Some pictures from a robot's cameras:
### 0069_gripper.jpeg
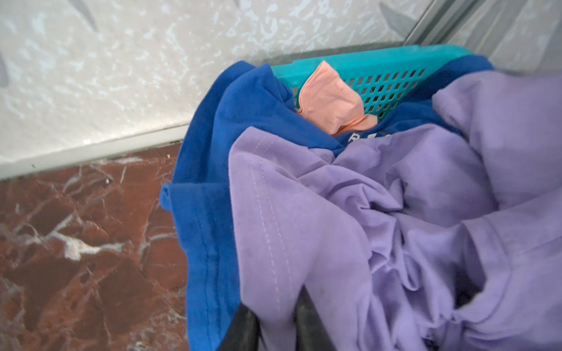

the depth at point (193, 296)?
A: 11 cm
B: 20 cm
A

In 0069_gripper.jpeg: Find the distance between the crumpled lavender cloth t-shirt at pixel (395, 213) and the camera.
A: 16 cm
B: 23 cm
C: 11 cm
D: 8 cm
A

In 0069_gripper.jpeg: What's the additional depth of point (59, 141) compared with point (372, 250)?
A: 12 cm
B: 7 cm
A

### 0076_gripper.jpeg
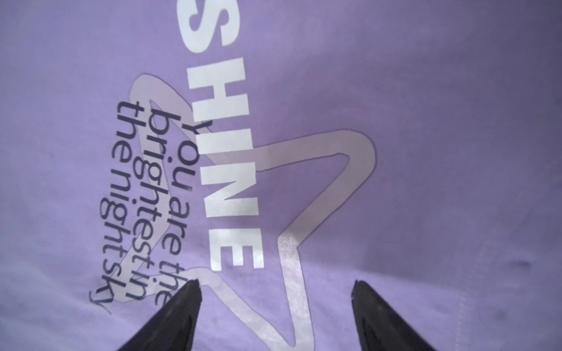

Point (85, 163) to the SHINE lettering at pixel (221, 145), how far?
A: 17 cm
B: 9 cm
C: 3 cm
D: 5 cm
B

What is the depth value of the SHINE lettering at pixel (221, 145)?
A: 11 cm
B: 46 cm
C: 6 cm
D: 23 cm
A

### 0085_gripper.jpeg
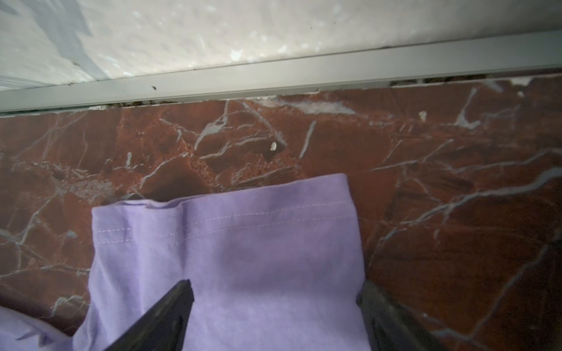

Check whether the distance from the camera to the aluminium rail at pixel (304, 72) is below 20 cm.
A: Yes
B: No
A

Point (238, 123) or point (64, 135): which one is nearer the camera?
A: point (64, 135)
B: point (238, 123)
B

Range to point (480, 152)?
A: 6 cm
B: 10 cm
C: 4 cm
B

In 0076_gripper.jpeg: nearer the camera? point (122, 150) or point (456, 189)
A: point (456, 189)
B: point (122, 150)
A

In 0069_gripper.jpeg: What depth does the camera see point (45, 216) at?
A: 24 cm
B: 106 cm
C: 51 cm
A

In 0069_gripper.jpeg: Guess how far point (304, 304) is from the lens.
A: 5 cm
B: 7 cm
B

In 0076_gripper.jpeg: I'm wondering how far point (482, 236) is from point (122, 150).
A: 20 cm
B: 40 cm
A

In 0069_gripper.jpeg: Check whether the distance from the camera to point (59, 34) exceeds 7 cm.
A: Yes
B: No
A

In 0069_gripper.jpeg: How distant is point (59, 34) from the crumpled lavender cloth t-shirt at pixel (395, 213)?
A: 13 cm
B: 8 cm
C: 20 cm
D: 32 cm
D

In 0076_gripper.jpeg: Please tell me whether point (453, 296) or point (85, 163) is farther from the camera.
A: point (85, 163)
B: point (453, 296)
A

